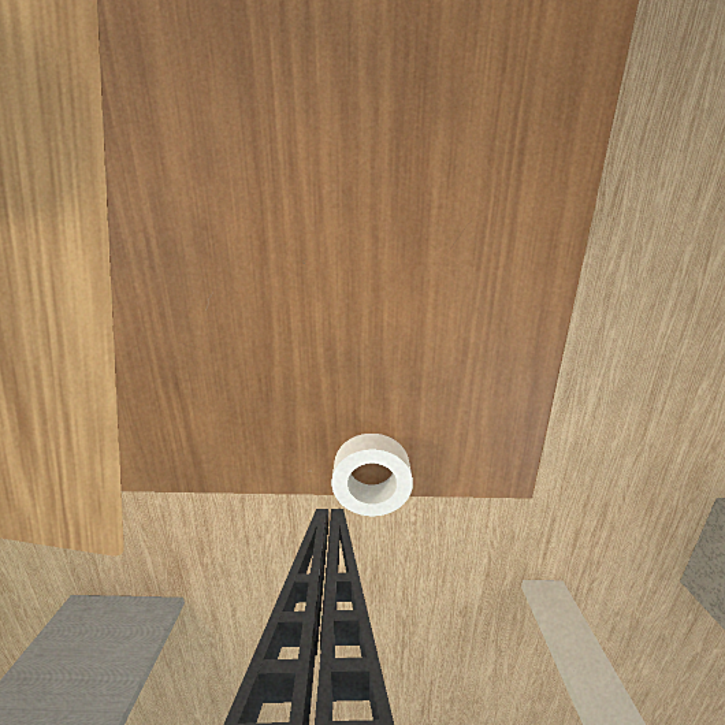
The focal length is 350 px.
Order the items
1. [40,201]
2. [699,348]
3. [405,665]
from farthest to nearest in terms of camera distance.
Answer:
[405,665] → [699,348] → [40,201]

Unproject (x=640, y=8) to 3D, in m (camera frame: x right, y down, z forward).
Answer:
(0.580, -0.737, 0.734)

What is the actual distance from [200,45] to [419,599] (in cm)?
159.2

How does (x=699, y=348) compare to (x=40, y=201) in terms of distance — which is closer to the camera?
(x=40, y=201)

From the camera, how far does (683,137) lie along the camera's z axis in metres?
0.810

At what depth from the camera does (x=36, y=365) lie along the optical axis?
0.715ft

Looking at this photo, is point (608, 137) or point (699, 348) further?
point (699, 348)

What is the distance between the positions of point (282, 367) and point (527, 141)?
18.0 centimetres

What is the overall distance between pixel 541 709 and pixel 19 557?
2.234 meters

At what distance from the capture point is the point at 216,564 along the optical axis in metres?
1.270

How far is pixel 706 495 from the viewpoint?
114.5cm

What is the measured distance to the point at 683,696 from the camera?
4.913 feet

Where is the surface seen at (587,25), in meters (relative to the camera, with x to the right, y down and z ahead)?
(0.103, -0.154, 0.160)

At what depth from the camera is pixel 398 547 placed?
123.4 centimetres

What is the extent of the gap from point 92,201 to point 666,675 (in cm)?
234.7

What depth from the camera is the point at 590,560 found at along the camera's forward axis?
124.4cm

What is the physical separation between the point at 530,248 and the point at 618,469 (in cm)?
124.2

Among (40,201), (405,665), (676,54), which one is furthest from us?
(405,665)

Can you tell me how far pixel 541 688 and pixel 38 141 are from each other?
7.253 feet

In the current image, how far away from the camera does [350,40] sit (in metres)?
0.162

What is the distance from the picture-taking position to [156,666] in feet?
4.832

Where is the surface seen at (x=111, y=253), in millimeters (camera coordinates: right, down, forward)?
(-142, -61, 195)

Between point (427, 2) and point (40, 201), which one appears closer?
point (427, 2)
